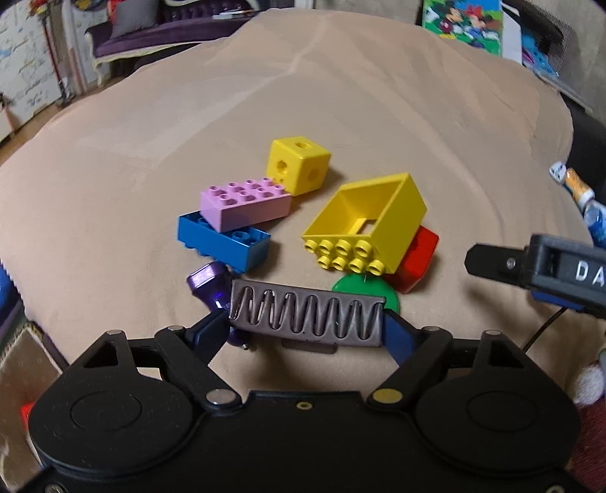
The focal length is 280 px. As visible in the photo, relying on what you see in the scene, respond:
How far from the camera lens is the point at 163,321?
0.18 metres

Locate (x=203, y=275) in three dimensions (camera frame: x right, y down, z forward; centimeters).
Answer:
(-6.4, 1.8, 16.9)

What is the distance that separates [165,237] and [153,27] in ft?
6.57

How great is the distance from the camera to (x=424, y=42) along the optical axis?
0.44 m

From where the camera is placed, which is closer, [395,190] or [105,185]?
[395,190]

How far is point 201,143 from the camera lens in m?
0.29

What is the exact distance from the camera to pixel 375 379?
161 millimetres

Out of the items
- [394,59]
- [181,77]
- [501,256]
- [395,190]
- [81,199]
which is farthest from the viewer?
[181,77]

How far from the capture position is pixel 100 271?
199mm

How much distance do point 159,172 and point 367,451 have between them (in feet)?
0.98

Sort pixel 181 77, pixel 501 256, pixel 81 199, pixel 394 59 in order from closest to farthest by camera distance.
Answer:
1. pixel 501 256
2. pixel 81 199
3. pixel 394 59
4. pixel 181 77

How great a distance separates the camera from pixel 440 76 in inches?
16.87

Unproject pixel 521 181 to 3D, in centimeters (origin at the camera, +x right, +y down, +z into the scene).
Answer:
(28.8, -8.8, 28.9)

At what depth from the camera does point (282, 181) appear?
0.722 feet

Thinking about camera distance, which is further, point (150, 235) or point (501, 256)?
point (150, 235)

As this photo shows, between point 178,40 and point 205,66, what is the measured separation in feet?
3.58

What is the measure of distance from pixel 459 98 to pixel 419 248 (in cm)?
42.8

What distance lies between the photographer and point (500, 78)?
400mm

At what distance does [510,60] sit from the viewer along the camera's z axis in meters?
0.44

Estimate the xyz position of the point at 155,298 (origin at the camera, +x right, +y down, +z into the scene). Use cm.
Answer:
(-11.2, 3.8, 18.8)

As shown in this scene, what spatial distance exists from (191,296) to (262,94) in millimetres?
303

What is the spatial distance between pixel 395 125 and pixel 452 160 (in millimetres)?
82
